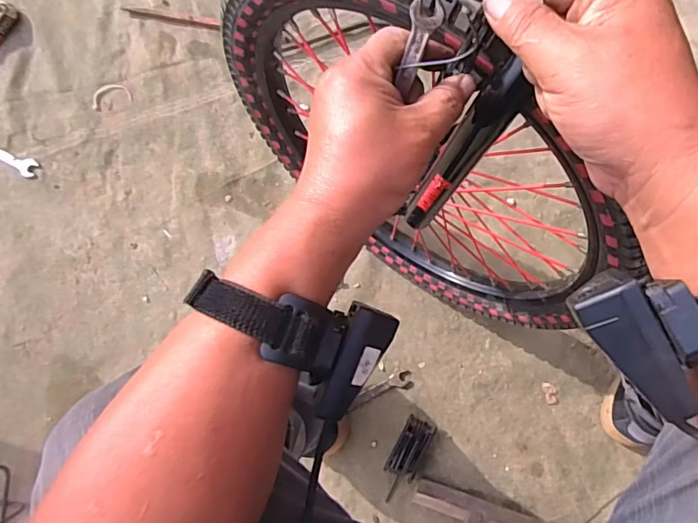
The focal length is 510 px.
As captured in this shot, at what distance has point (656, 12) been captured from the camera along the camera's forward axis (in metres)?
0.198

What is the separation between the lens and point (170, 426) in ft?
0.827

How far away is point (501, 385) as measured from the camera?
2.442ft

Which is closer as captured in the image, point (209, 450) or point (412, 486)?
point (209, 450)

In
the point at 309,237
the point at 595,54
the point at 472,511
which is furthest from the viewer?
the point at 472,511

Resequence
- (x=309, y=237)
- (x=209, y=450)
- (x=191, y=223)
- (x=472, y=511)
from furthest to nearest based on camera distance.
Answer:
(x=191, y=223)
(x=472, y=511)
(x=309, y=237)
(x=209, y=450)

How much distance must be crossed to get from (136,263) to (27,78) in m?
0.338

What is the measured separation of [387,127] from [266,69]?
1.081 ft

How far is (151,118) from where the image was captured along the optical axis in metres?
0.862

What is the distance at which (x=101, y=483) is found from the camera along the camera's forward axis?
24.1cm

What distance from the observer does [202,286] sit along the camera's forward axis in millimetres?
289

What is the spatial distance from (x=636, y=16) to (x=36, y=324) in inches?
35.79

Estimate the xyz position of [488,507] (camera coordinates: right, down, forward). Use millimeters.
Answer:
(201, 352, 713)

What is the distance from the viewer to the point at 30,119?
885mm

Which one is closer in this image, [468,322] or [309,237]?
[309,237]

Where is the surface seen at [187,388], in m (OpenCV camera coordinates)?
(-0.074, 0.060, 0.259)

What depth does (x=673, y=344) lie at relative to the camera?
0.204m

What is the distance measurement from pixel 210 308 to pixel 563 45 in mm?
209

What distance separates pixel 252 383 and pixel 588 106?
20.4 centimetres

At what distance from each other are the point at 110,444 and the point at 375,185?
0.176 m

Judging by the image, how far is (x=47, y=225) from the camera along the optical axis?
868 millimetres

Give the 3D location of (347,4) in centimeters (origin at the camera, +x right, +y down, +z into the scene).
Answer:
(0.1, -19.1, 38.5)

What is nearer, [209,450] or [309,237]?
[209,450]
